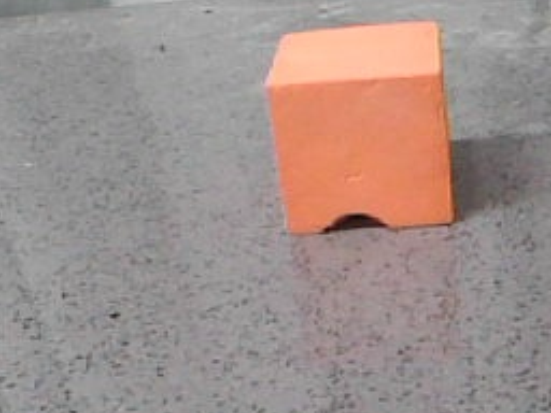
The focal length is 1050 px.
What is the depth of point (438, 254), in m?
0.362
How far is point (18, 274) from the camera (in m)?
0.390
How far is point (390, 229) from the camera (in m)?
0.382
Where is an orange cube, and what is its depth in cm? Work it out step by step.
Position in the image: (358, 97)
Opposite edges: (276, 135), (445, 121)
Size in pixels = sqrt((445 - 276)^2 + (135 - 121)^2) = 170 px
Physical size ≈ 5.9 cm
Distance = focal length * physical size / size in pixels = 1050 * 5.9 / 170 = 36.4 cm
